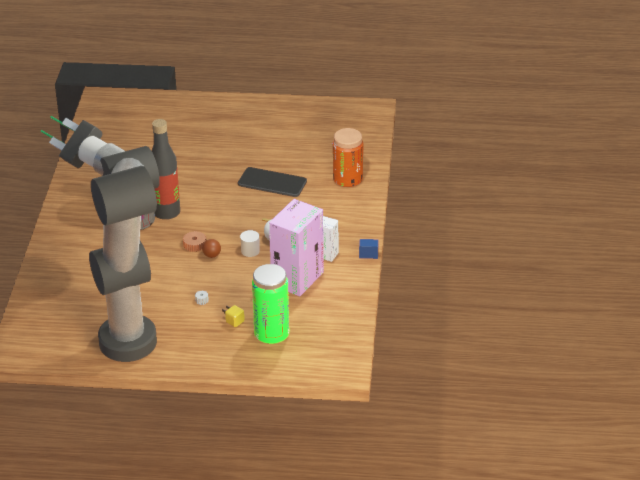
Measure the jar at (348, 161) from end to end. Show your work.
Physical size: about 12.9 cm
Edge pixels: (348, 128), (348, 186)
Apparent size = 186 - 128 = 58 px
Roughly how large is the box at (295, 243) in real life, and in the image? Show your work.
Physical size: about 19.1 cm
Edge pixels: (295, 200), (297, 294)
Apparent size = sqrt((297 - 295)^2 + (294 - 200)^2) = 94 px
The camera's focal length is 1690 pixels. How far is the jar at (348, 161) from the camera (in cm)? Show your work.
Distance from the camera = focal length * physical size / apparent size = 1690 * 12.9 / 58 = 375.9 cm
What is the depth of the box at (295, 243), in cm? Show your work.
Distance from the camera = focal length * physical size / apparent size = 1690 * 19.1 / 94 = 343.4 cm
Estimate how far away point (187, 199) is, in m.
3.705
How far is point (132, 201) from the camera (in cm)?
299.0
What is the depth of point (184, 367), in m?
3.277
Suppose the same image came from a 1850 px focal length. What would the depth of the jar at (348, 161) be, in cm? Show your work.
Distance from the camera = focal length * physical size / apparent size = 1850 * 12.9 / 58 = 411.5 cm
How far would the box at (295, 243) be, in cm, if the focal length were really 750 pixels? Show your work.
Distance from the camera = focal length * physical size / apparent size = 750 * 19.1 / 94 = 152.4 cm
